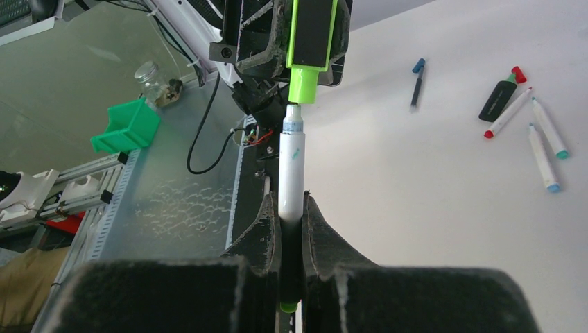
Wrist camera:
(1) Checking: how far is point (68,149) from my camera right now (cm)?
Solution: 158.8 centimeters
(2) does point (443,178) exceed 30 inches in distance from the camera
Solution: No
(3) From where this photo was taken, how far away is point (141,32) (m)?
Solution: 0.868 meters
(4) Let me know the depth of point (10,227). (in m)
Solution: 0.849 meters
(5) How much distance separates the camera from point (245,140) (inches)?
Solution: 25.4 inches
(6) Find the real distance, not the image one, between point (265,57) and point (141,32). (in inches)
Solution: 36.7 inches
